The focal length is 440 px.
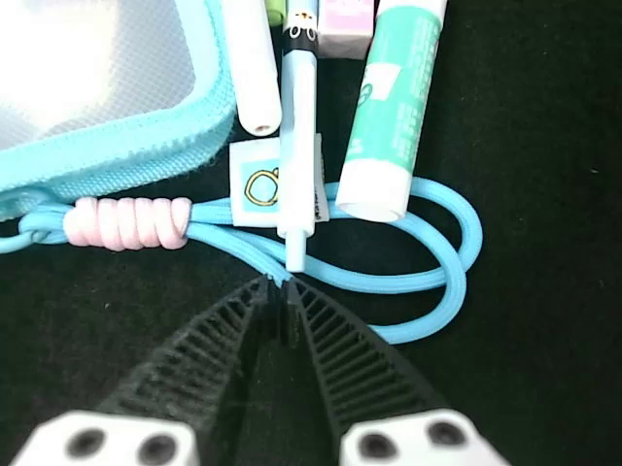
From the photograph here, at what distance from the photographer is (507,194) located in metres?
0.143

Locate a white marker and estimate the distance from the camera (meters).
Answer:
(254,69), 0.119 meters

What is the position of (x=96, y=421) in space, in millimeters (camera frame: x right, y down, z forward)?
(-36, 33, 75)

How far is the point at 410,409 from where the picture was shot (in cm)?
8.4

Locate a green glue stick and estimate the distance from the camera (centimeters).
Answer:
[395,98], 12.5 centimeters

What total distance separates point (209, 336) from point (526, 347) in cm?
10.0

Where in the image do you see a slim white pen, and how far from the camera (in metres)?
(296, 145), 0.128 metres

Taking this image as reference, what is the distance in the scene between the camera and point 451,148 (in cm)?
14.5

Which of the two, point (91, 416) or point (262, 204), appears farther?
point (262, 204)

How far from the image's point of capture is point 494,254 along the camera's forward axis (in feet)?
0.466

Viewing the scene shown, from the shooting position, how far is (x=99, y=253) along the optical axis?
0.463ft

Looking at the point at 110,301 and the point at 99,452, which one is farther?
the point at 110,301

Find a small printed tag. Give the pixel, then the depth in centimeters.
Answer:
[254,182], 13.7 centimeters

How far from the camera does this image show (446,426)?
0.254ft

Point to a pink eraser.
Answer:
(348, 15)

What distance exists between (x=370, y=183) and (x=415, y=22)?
0.160 feet

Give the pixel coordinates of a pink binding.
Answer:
[127,220]

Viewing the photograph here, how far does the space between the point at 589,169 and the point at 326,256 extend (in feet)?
0.293

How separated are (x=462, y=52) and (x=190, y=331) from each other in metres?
0.121

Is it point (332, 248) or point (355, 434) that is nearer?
point (355, 434)

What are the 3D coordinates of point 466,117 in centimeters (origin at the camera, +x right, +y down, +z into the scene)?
(5.3, -3.6, 14.5)

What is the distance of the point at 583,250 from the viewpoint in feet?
0.463

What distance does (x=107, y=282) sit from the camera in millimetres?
141
